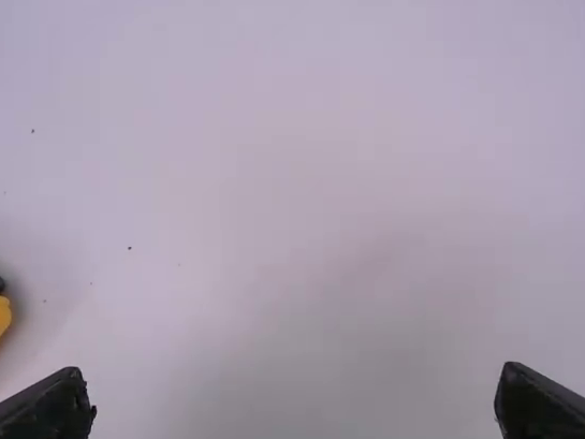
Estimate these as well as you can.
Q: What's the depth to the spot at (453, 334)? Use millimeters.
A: 177
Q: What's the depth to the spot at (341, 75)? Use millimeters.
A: 203
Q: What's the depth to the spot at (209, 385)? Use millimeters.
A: 167
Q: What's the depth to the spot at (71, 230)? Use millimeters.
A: 179
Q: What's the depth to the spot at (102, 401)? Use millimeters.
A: 163
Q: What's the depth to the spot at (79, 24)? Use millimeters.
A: 203
